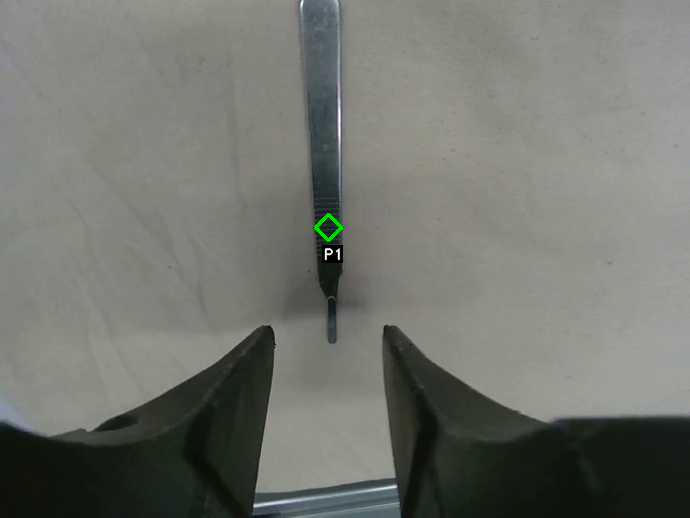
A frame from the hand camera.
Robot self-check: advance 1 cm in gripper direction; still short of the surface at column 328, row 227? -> Yes.
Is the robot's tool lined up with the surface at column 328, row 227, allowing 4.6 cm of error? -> Yes.
